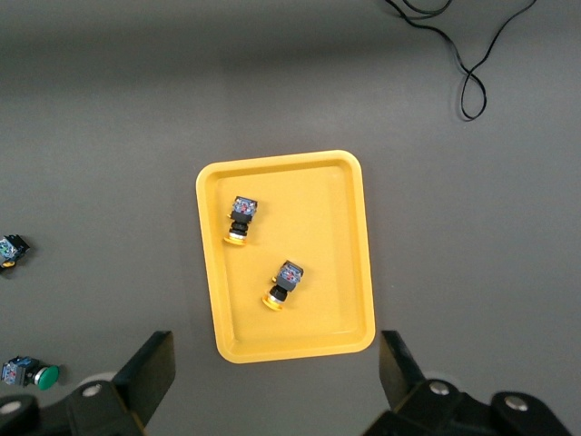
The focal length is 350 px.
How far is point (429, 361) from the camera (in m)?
0.615
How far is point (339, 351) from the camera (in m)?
0.585
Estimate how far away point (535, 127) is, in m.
0.580
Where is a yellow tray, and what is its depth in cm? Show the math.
Location: (310, 224)
Endpoints: (276, 156), (296, 357)
Apparent size = sqrt((296 - 276)**2 + (357 - 156)**2) = 202 px
Real size ~ 33.4 cm
Distance = focal length * real size / apparent size = 350 * 33.4 / 202 = 57.9 cm
